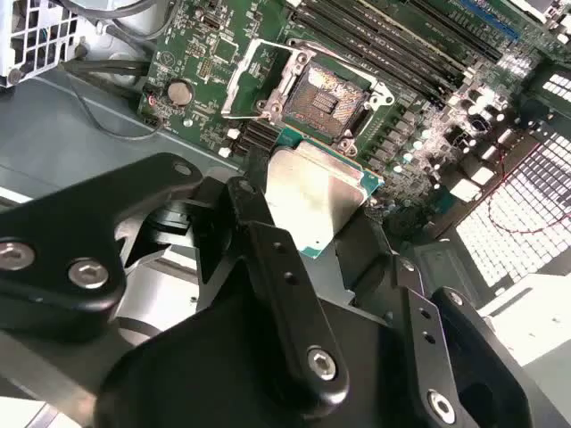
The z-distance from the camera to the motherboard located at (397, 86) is 29.5 cm.
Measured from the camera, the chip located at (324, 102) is 30.3 cm away.
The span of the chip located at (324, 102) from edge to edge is 5.8 cm.
